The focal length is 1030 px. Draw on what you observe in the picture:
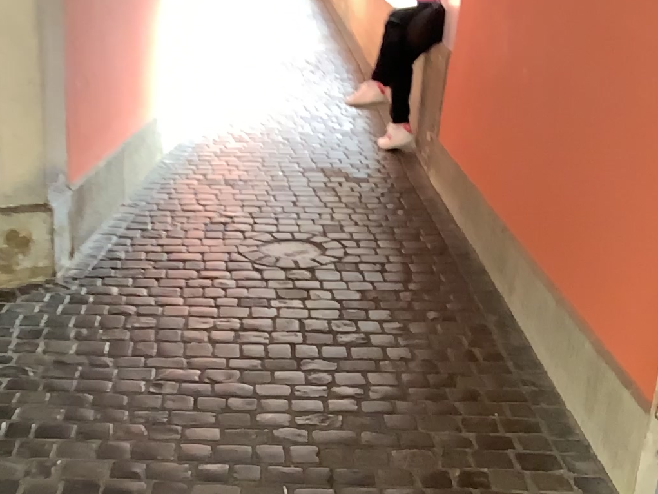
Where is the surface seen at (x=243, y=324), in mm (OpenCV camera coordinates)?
(-281, 255, 3380)

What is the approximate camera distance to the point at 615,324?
2.71 metres

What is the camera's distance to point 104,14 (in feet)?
14.3

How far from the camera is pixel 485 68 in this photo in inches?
165

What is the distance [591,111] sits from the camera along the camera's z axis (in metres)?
2.94

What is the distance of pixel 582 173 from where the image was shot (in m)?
3.01

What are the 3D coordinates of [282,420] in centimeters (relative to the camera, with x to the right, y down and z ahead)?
(-13, 48, 280)

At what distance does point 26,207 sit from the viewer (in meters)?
3.58

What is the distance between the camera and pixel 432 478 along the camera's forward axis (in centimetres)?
258

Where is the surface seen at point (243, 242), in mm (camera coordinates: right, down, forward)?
(-340, -20, 4095)

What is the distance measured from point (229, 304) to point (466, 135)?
4.89ft

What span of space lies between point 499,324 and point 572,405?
571 millimetres

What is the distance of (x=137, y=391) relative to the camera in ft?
9.53

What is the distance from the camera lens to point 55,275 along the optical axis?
3.68 m
